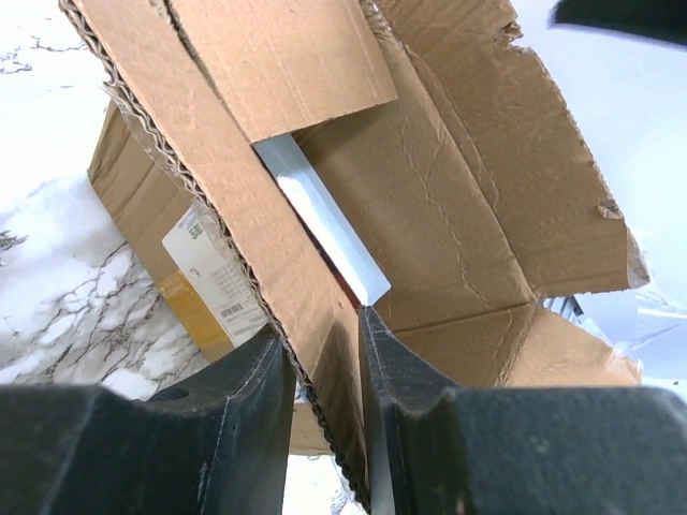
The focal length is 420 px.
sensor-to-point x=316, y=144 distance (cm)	33.7
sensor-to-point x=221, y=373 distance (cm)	8.7
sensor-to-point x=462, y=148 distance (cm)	27.6
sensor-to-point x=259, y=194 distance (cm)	13.5
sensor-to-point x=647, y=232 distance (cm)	61.7
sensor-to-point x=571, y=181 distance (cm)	24.3
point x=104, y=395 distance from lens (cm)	3.7
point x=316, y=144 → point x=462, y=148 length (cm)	11.9
